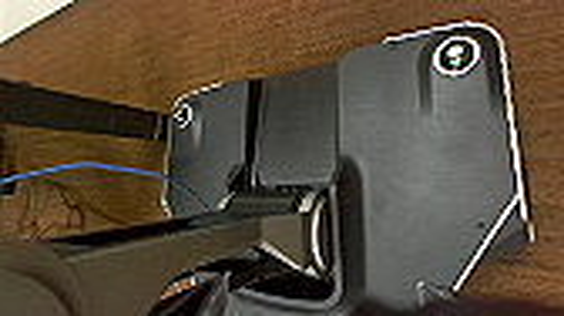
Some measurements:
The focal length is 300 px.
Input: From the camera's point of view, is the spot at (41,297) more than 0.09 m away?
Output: yes
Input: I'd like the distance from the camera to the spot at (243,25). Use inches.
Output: Somewhere near 35.2 in.
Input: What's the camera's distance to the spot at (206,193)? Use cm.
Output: The camera is 62.5 cm from the spot at (206,193).
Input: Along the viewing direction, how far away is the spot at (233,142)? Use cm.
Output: I'd say 61.2 cm.
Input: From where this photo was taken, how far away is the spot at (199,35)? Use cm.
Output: Approximately 97.4 cm.
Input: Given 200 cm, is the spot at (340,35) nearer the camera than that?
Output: yes
